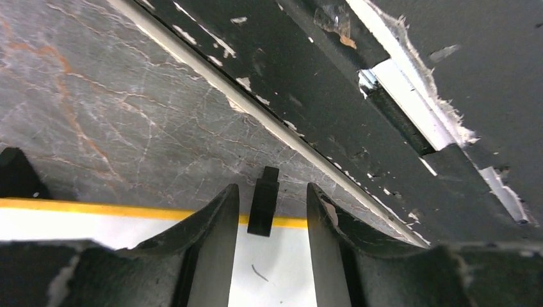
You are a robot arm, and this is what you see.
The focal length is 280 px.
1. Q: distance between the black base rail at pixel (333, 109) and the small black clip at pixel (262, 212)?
0.067 metres.
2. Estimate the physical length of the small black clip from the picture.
0.040 metres.
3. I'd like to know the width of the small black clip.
0.013 metres.
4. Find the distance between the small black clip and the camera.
0.152 metres.
